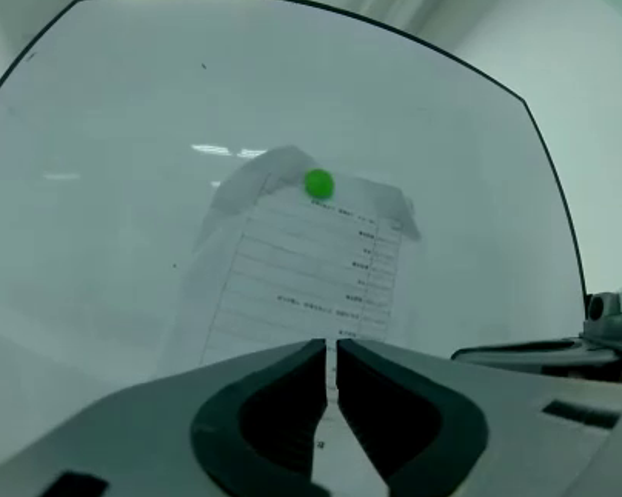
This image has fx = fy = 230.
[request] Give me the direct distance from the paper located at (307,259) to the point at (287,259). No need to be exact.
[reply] It comes to 2cm.
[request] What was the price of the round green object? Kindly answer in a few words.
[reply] Cannot be determined from the photo.
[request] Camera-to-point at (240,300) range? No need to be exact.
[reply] Estimated at 19cm.
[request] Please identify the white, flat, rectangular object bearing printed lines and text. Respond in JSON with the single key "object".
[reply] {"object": "sheet of paper"}
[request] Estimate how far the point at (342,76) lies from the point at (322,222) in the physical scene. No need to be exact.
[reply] Roughly 23cm in a straight line.
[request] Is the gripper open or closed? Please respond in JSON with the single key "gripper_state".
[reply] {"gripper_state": "nearly closed, with a narrow gap between the fingertips"}
